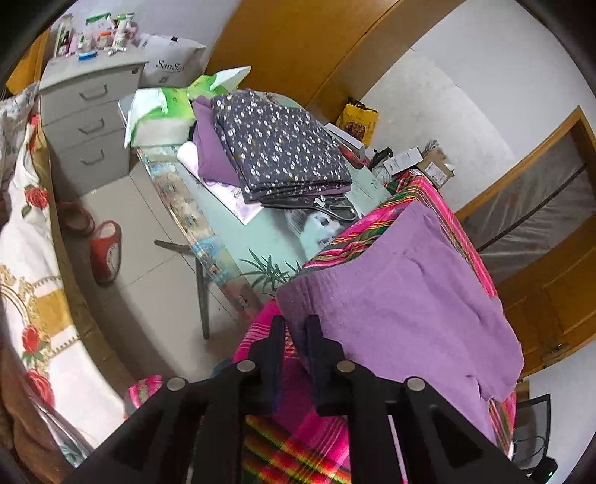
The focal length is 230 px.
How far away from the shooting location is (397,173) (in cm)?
117.0

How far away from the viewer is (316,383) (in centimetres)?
7.3

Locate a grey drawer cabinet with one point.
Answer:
(89, 97)

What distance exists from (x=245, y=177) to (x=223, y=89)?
9.93 inches

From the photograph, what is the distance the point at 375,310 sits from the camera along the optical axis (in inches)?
6.74

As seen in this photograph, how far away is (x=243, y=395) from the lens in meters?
0.066

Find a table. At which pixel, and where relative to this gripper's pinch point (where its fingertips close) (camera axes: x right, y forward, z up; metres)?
[261,238], offset (-0.046, 0.174, 0.065)

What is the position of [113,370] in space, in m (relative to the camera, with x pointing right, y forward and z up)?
(-0.586, 0.498, -0.352)

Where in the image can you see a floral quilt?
(22, 261)

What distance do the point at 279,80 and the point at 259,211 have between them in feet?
2.971

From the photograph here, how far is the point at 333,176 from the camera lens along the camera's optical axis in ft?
1.234

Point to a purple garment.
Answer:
(410, 298)

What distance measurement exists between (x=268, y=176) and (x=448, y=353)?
31.0 cm

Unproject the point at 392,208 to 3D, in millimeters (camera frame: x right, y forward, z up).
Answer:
(170, 370, 93)

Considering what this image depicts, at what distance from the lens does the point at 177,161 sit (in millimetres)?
285

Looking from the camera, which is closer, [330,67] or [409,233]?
[409,233]

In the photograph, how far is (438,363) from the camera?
18.1 cm

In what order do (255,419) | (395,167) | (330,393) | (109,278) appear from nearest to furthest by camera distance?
(330,393) < (255,419) < (109,278) < (395,167)

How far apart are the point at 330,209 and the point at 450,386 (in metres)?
0.351

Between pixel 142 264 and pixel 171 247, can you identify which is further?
pixel 171 247

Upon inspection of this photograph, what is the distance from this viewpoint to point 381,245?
0.697 ft
